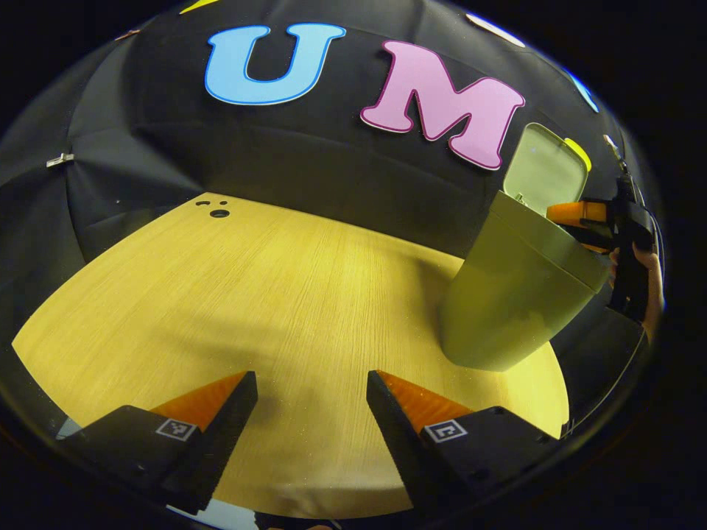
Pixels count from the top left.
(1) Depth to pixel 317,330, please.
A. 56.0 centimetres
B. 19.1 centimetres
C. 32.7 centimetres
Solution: C.
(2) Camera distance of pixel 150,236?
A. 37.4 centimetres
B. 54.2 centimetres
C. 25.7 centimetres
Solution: A.
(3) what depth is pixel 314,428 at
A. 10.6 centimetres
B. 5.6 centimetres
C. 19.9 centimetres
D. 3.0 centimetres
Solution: C.
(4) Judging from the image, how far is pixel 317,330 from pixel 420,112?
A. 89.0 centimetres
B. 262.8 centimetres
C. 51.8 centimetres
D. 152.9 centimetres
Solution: C.
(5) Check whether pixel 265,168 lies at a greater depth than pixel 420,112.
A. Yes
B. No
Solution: A.
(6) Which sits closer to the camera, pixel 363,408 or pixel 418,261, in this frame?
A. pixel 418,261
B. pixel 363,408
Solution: B.
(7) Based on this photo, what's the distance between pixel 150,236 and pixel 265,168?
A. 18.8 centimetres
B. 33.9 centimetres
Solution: B.
